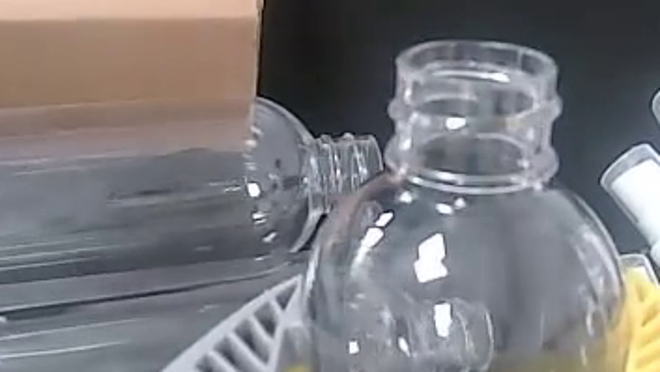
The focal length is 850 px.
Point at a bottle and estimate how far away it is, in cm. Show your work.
Pixel: (47, 206)
Endpoints: (110, 130), (128, 269)
Size in the image = √((128 - 110)² + (269 - 130)²) = 140 px
Real size ≈ 3.1 cm
Depth = focal length · real size / size in the image = 850 · 3.1 / 140 = 18.8 cm
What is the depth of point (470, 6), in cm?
28.9
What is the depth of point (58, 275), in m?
0.18
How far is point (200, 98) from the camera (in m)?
0.19
